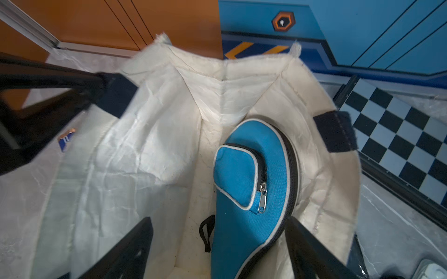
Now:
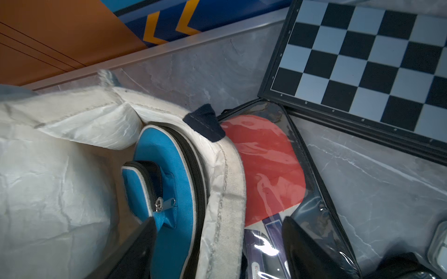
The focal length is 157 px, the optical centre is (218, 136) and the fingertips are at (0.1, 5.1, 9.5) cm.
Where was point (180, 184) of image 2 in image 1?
[274, 178]
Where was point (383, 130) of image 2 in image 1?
[399, 182]
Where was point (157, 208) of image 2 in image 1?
[260, 189]
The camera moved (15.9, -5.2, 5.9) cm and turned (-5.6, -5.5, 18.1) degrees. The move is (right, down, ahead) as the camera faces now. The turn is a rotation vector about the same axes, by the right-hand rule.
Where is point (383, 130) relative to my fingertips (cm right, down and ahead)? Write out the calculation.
Match in image 1: (399, 182)
Lens distortion: small
Without the rotation = (399, 182) rotated by (5.6, 5.5, -18.1) degrees = (441, 103)
Parallax in x = 441 - 383 = 58 px
Pixels from centre = 441 - 218 = 223 px
Depth = (focal length · move right - pixels from centre · move ahead) / parallax = (157 · 15.9 - 223 · 5.9) / 58 = (2496.3 - 1315.7) / 58 = 1180.6 / 58 = 20.4 cm
Right of the camera = (x - centre x) · depth / focal length = (383 - 218) · 20.4 / 157 = 21.4 cm
Down from the camera = (y - centre y) · depth / focal length = (130 - 136) · 20.4 / 157 = -0.8 cm
From the fingertips = (right, down, depth) - fingertips = (21.4, -0.8, 20.4) - (0.1, 5.1, 9.5) = (21.3, -5.9, 10.9) cm
Between the fingers? no
